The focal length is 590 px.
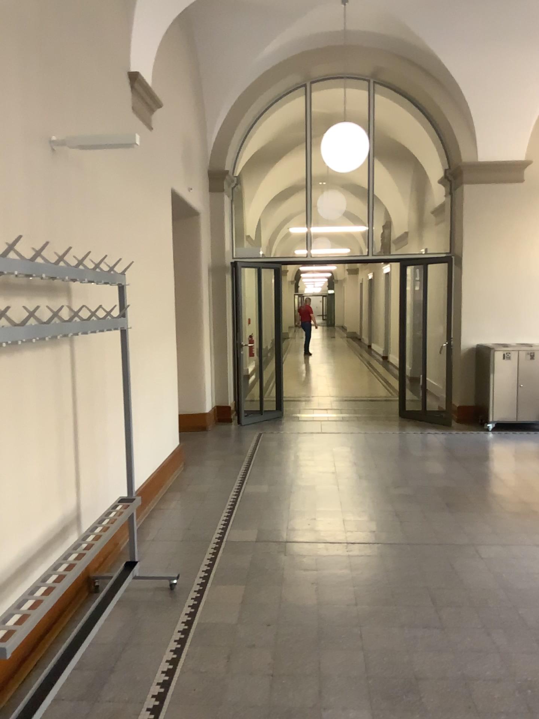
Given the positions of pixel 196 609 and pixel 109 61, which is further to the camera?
pixel 109 61

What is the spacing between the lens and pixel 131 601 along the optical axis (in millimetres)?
3115

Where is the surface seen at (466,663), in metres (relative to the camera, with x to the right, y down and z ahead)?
(0.86, 1.35, 2.57)

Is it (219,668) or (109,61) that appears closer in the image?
(219,668)

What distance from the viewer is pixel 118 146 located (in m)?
3.15

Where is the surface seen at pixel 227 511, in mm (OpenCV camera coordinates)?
(-308, 1198, 4457)

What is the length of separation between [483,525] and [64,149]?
3507 mm

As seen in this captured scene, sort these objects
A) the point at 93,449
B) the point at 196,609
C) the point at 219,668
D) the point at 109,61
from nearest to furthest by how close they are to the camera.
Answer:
the point at 219,668 → the point at 196,609 → the point at 93,449 → the point at 109,61

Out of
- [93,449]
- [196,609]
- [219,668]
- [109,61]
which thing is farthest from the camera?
[109,61]

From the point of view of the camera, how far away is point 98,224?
3.60 metres

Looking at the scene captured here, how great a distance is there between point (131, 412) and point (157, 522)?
2.63 ft

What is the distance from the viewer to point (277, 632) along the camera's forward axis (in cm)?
284

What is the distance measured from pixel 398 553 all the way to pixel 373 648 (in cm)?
104

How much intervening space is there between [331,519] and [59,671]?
2.27m

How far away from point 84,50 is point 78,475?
7.76 feet

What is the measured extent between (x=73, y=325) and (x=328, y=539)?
7.55 feet

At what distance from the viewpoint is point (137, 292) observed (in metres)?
4.48

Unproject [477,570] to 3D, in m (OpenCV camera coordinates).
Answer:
(1.20, 1.26, 3.42)

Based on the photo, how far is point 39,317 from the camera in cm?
254

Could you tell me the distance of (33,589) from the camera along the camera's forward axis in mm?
2154

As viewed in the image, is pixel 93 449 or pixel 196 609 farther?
pixel 93 449

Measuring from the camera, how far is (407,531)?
4.02 meters

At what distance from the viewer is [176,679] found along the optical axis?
2.50 m
